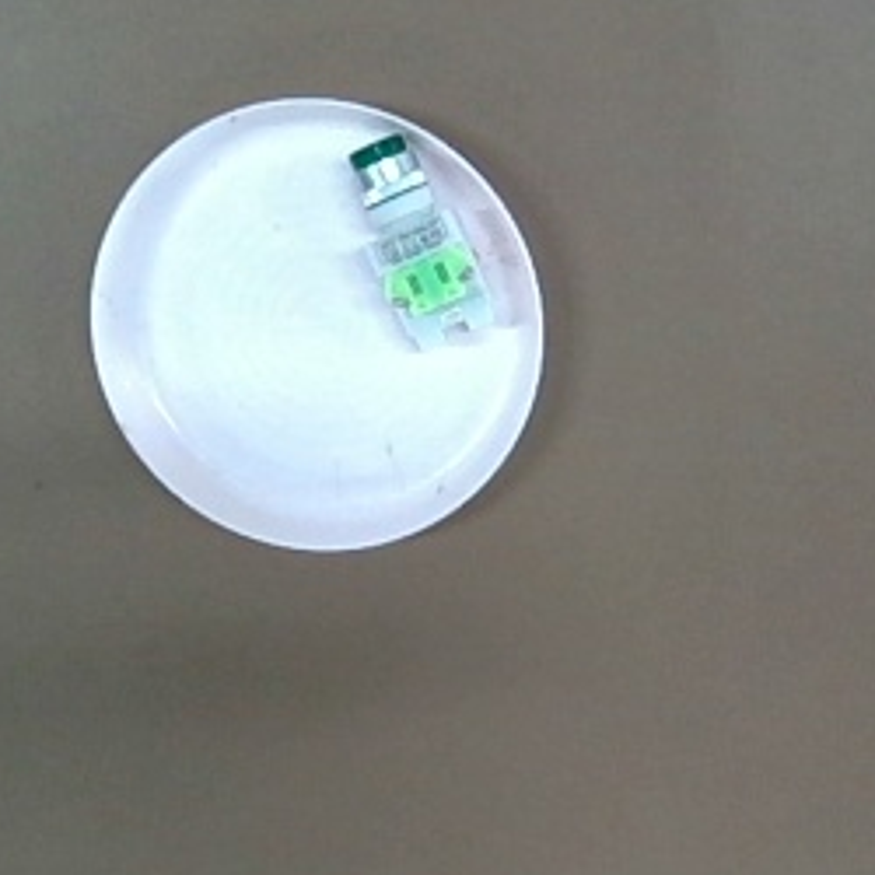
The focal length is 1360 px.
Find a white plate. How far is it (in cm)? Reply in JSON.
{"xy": [267, 386], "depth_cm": 57.1}
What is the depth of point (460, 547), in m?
0.590
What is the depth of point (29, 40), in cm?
54.7
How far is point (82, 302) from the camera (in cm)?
57.0
